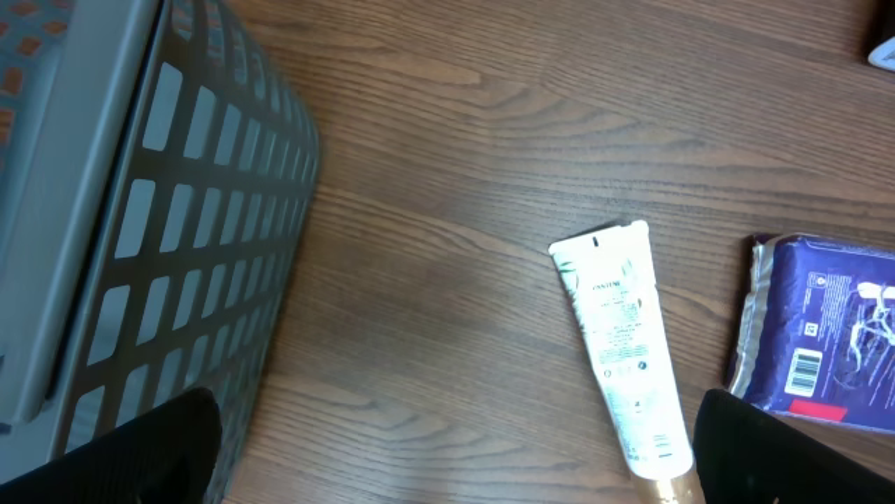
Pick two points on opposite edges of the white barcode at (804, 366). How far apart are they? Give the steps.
Real span ≈ 3.3 cm
Endpoints: (798, 395), (809, 350)
Span in the image = √((809 - 798)² + (395 - 350)²) = 46 px
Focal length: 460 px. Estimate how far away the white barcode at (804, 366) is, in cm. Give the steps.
Distance = focal length × real span / span in the image = 460 × 3.3 / 46 = 33.0 cm
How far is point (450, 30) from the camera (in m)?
0.37
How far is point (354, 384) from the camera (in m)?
0.39
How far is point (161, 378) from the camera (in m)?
0.19
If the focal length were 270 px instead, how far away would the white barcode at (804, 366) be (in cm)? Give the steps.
Distance = focal length × real span / span in the image = 270 × 3.3 / 46 = 19.4 cm
